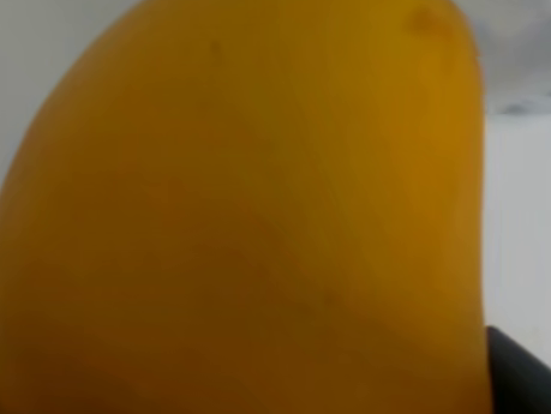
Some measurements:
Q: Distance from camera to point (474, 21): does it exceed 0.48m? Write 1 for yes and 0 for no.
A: 0
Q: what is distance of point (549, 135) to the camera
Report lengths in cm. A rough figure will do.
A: 39cm
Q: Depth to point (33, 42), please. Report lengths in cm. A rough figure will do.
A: 34cm
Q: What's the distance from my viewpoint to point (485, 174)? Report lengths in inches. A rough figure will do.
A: 15in
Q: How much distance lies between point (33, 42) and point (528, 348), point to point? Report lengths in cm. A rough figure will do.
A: 29cm
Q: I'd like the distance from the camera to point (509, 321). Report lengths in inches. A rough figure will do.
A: 15in
